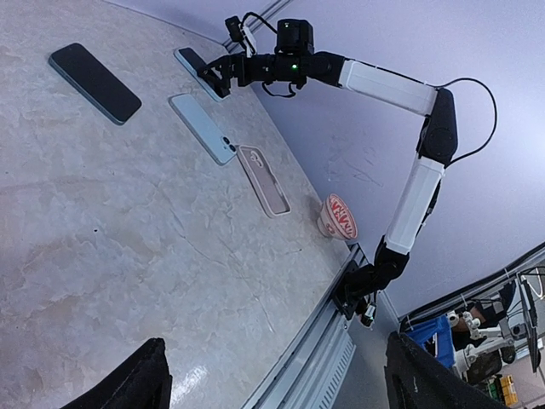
fingertips → the phone @ 72,61:
41.8 centimetres
